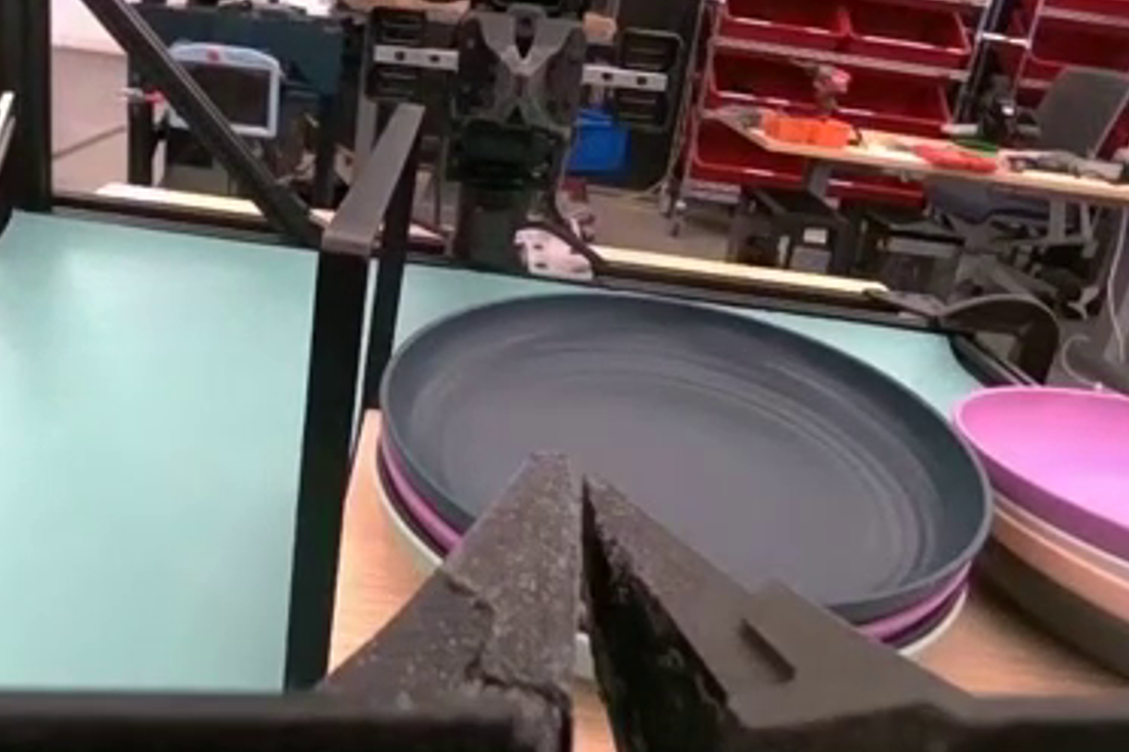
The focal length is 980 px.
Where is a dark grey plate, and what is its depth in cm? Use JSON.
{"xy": [760, 438], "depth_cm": 35.4}
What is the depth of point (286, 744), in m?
0.035
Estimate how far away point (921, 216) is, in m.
2.947
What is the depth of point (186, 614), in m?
0.355
